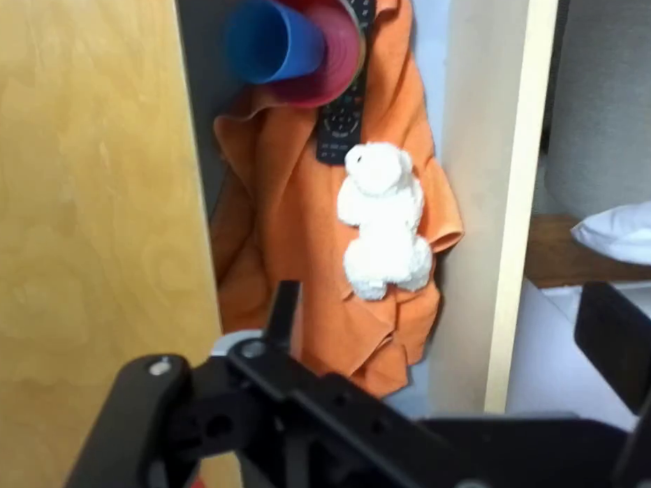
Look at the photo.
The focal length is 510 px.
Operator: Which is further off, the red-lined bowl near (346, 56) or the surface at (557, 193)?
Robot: the surface at (557, 193)
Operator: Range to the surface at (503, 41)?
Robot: 47 centimetres
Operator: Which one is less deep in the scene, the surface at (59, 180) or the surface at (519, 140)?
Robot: the surface at (59, 180)
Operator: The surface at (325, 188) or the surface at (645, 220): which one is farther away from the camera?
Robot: the surface at (645, 220)
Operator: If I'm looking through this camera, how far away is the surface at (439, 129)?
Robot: 64 centimetres
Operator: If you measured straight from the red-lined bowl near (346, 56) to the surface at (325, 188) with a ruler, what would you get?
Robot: 15 centimetres
